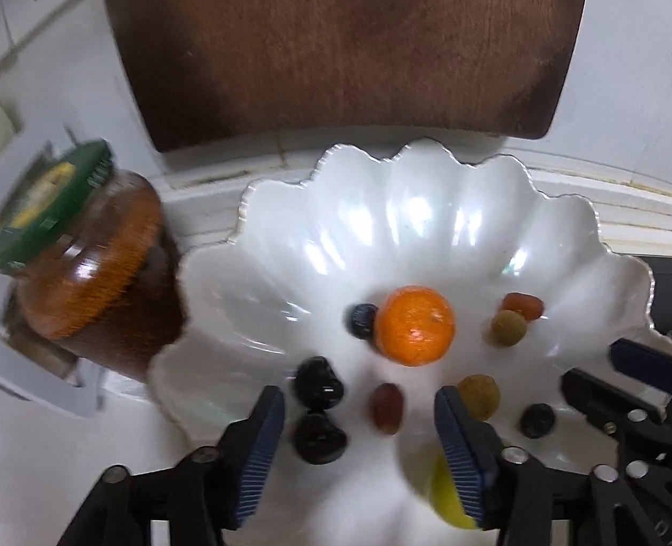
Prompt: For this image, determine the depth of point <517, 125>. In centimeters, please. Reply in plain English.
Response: The z-distance from the camera to point <517, 125> is 17.3 centimeters.

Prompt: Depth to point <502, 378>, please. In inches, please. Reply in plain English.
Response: From the lens, point <502, 378> is about 6.8 inches away.

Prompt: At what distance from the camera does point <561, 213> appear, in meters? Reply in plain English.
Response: The range from the camera to point <561, 213> is 0.188 meters.

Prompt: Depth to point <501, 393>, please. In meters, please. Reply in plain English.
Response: Point <501, 393> has a depth from the camera of 0.168 meters.

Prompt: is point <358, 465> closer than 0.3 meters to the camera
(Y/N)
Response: Y

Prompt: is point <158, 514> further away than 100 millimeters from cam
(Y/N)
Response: N

